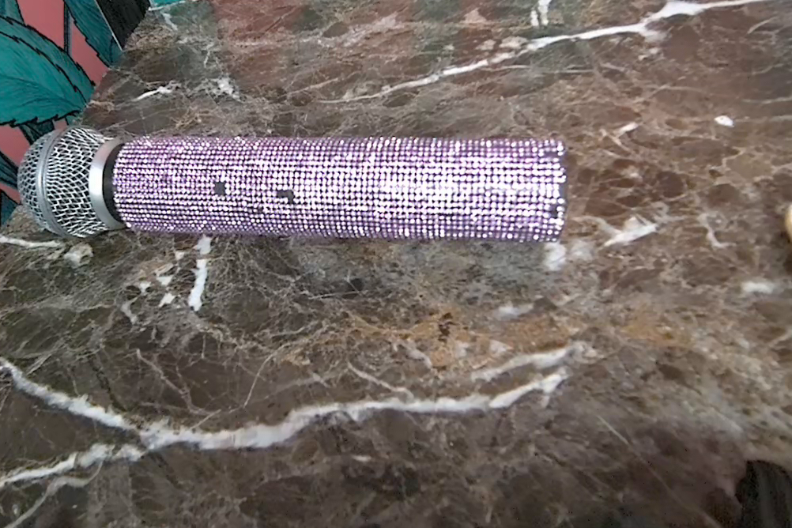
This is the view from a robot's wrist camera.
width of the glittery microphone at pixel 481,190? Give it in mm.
37 millimetres

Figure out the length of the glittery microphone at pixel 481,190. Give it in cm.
22.8 centimetres

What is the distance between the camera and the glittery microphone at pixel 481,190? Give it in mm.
189 millimetres

